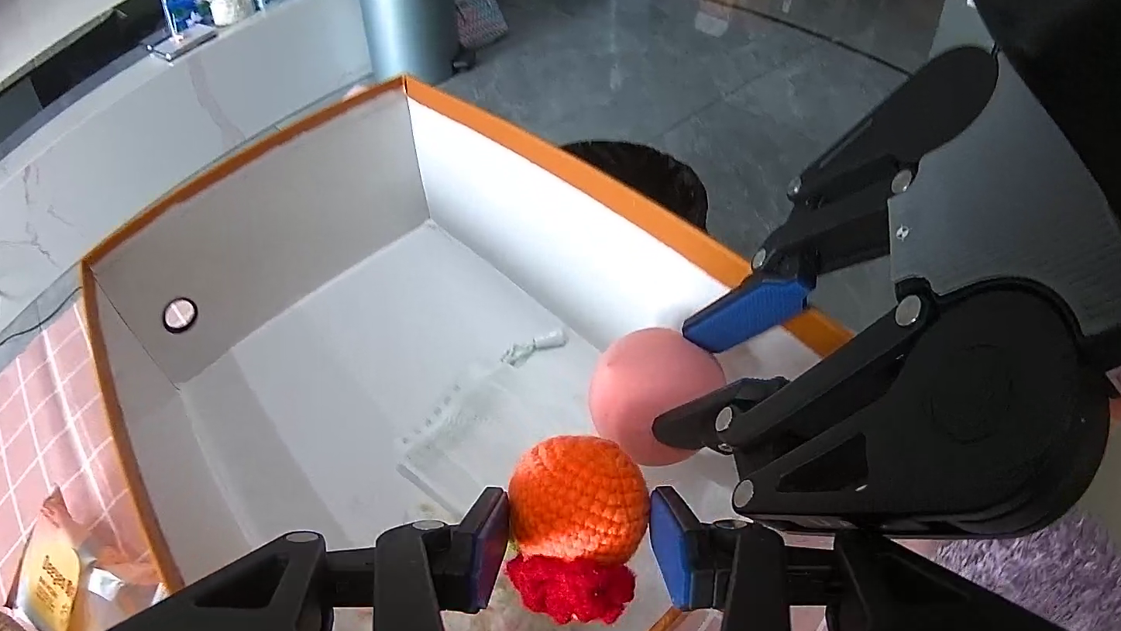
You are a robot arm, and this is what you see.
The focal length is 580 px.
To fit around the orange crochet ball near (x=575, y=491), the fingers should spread three centimetres.
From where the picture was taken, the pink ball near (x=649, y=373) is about twenty centimetres away.
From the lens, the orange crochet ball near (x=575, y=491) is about thirteen centimetres away.
